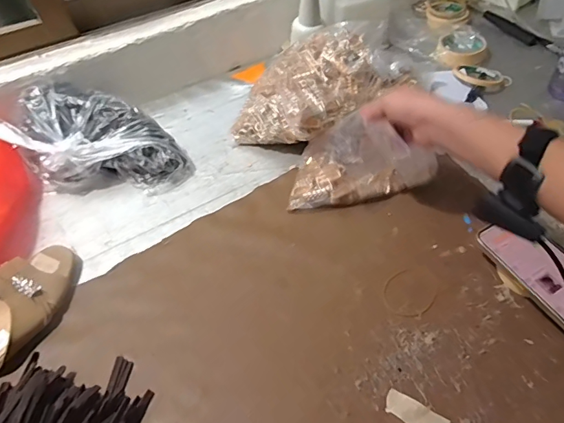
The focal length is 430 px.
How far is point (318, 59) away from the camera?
0.673 m

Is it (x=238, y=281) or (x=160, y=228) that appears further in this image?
(x=160, y=228)

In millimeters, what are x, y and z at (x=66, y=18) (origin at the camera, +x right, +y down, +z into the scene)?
(-351, -316, 726)

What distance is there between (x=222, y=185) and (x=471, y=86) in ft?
1.571

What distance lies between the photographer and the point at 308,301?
51.7 cm

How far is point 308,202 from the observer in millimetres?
606

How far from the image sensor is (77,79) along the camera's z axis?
74.0cm

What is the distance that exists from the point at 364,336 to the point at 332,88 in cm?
37.0

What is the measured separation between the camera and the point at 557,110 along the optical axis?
27.57 inches

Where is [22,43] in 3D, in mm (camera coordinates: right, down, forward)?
(-416, -270, 719)

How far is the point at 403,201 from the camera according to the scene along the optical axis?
1.984ft

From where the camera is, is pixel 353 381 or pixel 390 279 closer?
pixel 353 381

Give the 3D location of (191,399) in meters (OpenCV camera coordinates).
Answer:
(-0.096, 0.200, 0.463)

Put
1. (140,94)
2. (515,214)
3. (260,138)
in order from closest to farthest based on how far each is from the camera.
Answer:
(515,214) < (260,138) < (140,94)

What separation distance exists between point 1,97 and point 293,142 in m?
0.458

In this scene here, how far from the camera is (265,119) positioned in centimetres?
66.3

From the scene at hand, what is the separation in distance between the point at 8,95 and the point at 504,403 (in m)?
0.804

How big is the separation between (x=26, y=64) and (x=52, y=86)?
0.175 ft

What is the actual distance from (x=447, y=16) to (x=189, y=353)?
859mm

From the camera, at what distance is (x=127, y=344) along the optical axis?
0.509 m

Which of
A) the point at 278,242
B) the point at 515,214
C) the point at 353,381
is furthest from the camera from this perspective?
the point at 278,242

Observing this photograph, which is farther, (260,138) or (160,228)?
(260,138)

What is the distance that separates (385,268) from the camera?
537 mm
